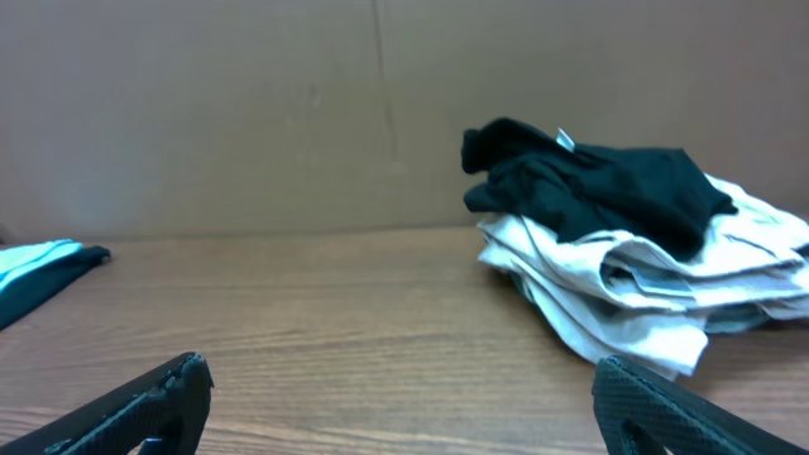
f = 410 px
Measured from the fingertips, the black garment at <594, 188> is 302 millimeters away.
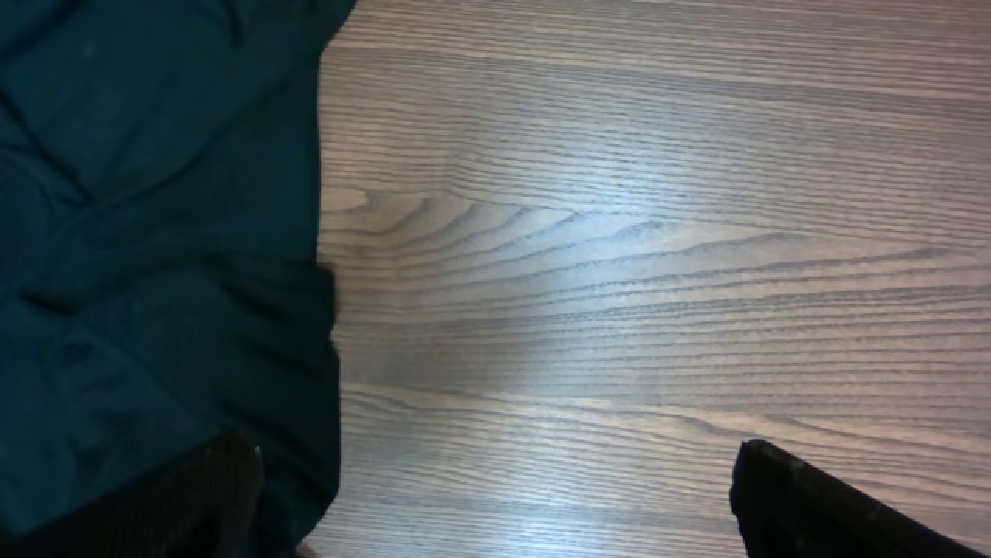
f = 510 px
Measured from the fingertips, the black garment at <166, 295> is 284 millimeters away.
